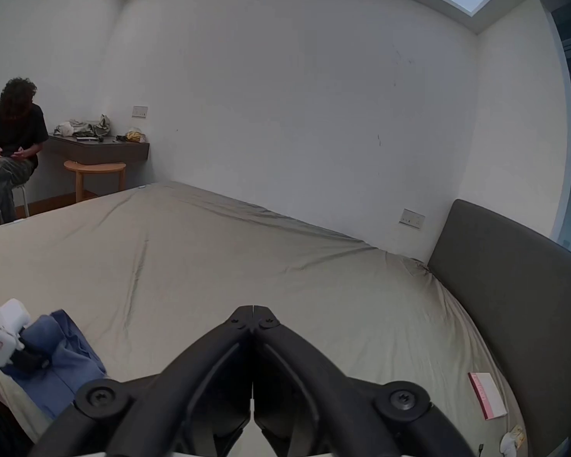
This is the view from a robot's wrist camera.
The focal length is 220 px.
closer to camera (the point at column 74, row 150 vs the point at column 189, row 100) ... The point at column 74, row 150.
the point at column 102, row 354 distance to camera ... 0.28 m.
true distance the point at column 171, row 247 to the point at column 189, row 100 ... 1.16 m.
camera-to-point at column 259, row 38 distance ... 1.08 m.
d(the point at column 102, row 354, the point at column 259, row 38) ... 1.73 m.
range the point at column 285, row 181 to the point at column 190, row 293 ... 0.99 m.
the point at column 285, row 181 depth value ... 1.37 m.
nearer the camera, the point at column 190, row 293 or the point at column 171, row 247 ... The point at column 190, row 293.
